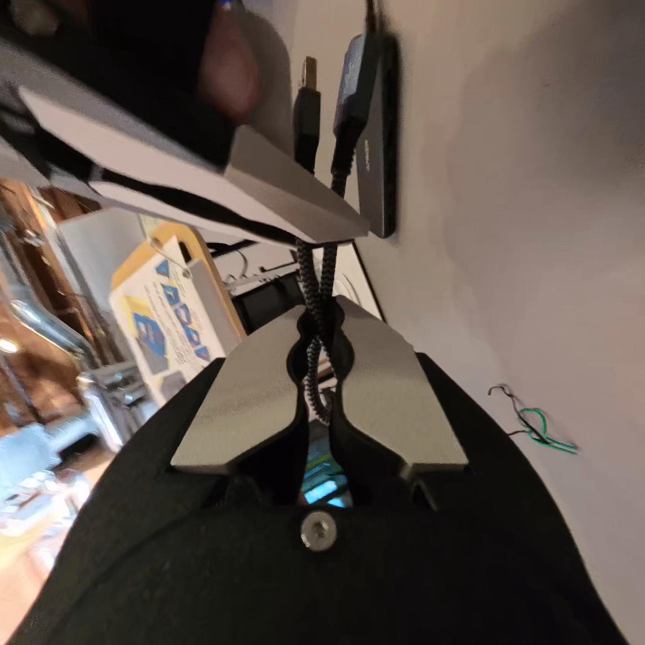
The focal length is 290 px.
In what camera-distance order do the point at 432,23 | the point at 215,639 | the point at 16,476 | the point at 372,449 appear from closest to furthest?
1. the point at 215,639
2. the point at 372,449
3. the point at 432,23
4. the point at 16,476

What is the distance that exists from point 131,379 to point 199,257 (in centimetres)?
389.0

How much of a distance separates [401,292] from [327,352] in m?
0.169

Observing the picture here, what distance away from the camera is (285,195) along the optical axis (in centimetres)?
9.0

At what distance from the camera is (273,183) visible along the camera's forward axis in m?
0.086

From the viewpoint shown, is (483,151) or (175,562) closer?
(175,562)

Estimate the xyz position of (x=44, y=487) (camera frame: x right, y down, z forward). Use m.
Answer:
(-1.959, 1.160, 2.028)

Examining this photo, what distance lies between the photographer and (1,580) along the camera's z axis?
7.156 ft

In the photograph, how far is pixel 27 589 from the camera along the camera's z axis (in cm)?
230.1

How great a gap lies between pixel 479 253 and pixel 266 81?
0.438 ft

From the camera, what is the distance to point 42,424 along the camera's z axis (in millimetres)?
2387

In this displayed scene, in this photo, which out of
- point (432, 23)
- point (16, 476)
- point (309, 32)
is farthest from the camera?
point (16, 476)

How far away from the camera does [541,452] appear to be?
183 millimetres

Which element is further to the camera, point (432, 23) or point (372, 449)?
point (432, 23)

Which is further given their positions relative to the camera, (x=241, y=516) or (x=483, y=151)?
(x=483, y=151)

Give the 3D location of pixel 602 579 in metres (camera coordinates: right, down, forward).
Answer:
(0.172, 0.158, 0.177)

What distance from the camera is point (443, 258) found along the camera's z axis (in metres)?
0.195

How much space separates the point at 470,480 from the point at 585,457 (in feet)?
0.491

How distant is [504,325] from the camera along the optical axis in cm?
16.9

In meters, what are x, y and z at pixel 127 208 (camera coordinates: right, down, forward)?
(-0.083, -0.049, 0.126)

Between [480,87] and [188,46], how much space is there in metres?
0.122

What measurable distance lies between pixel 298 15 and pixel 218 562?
0.342 meters

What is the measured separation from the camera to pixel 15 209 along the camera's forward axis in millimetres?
3206
